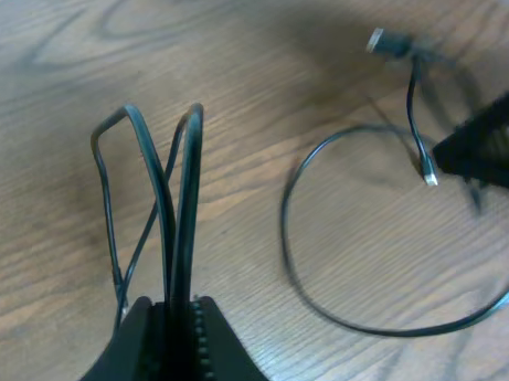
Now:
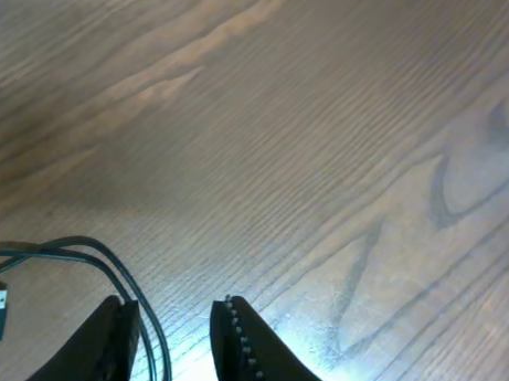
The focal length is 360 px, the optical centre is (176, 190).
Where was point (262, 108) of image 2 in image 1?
[389, 175]
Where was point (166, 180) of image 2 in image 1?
[312, 220]
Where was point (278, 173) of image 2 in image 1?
[402, 227]
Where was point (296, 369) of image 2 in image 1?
on the gripper
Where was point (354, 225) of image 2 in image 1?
[468, 279]
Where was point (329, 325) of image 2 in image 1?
[447, 361]
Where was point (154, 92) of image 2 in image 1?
[305, 152]
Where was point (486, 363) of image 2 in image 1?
out of view
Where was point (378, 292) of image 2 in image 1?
[492, 340]
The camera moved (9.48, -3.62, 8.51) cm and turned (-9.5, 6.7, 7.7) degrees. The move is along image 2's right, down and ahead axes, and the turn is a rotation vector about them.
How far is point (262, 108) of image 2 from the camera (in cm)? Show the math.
Match in image 1: (389, 175)
Lens distortion: small
Without the rotation = (389, 175) rotated by (9.5, -6.7, -7.7) degrees = (333, 92)
Parallax in x = 333 - 262 = 71 px
Pixels from centre = 333 - 176 = 157 px
Depth = (focal length * move right - pixels from centre * move ahead) / parallax = (360 * 9.48 - 157 * 8.51) / 71 = (3412.8 - 1336.07) / 71 = 2076.73 / 71 = 29.2 cm
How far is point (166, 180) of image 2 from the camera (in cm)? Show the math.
Match in image 1: (312, 220)
Lens distortion: small
Without the rotation = (312, 220) rotated by (9.5, -6.7, -7.7) degrees = (265, 145)
Parallax in x = 265 - 166 = 99 px
Pixels from centre = 265 - 176 = 89 px
Depth = (focal length * move right - pixels from centre * move ahead) / parallax = (360 * 9.48 - 89 * 8.51) / 99 = (3412.8 - 757.39) / 99 = 2655.41 / 99 = 26.8 cm
